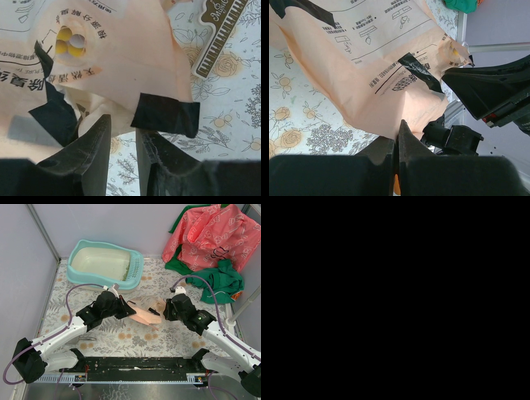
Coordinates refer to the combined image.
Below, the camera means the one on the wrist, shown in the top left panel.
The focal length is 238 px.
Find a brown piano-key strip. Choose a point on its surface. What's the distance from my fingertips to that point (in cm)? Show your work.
Where the fingertips would meet: at (122, 121), depth ≈ 14.9 cm
Brown piano-key strip: at (229, 18), depth ≈ 26.6 cm
Forward = object depth - fingertip depth = 26.6 - 14.9 = 11.7 cm
Right of the fingertips ≈ 12.0 cm
Down from the fingertips ≈ -10.1 cm
Straight-line distance = √(forward² + right² + down²) = √(11.7² + 12.0² + (-10.1)²) = 19.6 cm
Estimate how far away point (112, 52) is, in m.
0.143
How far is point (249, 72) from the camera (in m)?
0.267
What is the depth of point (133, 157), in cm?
30.2
